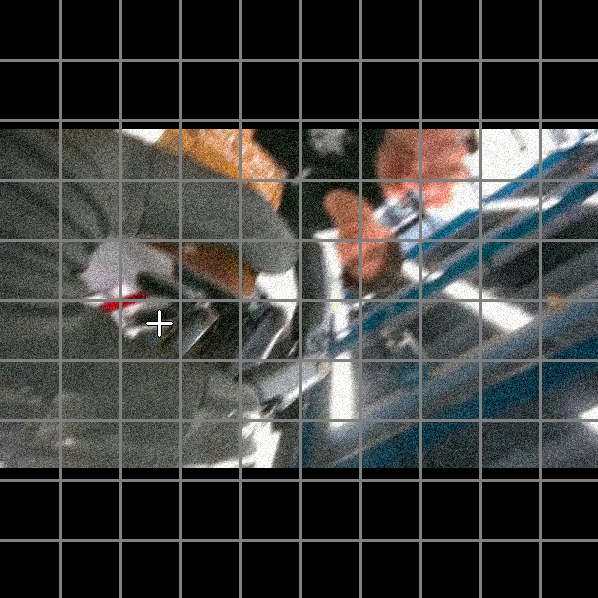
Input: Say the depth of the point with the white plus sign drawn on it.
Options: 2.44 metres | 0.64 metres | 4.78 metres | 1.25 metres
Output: 1.25 metres
